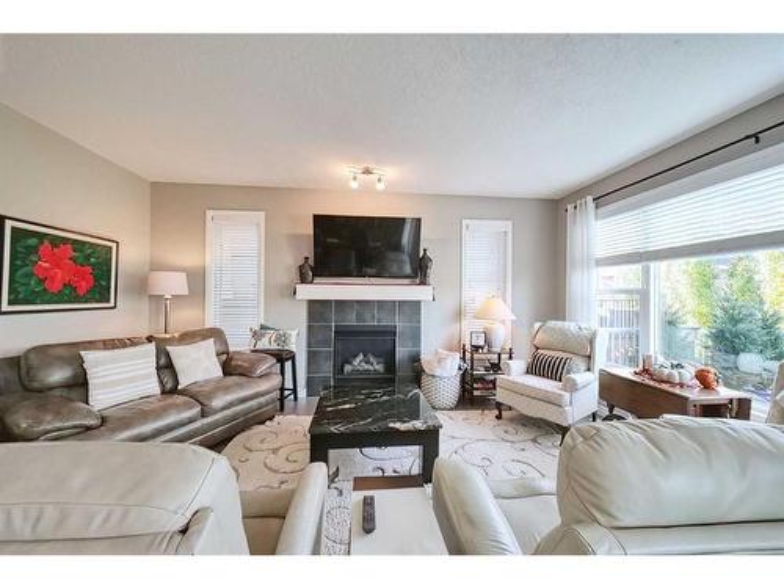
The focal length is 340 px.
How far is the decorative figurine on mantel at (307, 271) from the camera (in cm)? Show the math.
Opposite edges: (305, 256), (306, 283)
Physical size across the view ≈ 33.3 cm
Size in pixels = √((306 - 305)² + (283 - 256)²) = 27 px
Depth = focal length × physical size / size in pixels = 340 × 33.3 / 27 = 419.3 cm
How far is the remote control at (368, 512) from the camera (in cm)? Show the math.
Opposite edges: (369, 495), (368, 534)
Physical size across the view ≈ 13.6 cm
Size in pixels = √((369 - 368)² + (534 - 495)²) = 39 px
Depth = focal length × physical size / size in pixels = 340 × 13.6 / 39 = 118.6 cm
